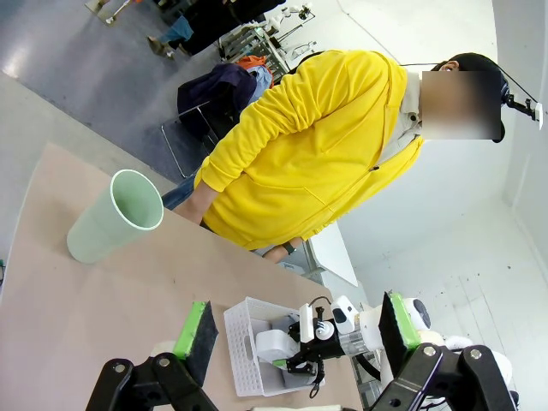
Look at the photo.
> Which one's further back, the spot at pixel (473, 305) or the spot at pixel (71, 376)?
spot at pixel (473, 305)
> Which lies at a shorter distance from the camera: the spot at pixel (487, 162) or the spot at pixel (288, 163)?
spot at pixel (288, 163)
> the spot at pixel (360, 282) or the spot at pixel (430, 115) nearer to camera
spot at pixel (430, 115)
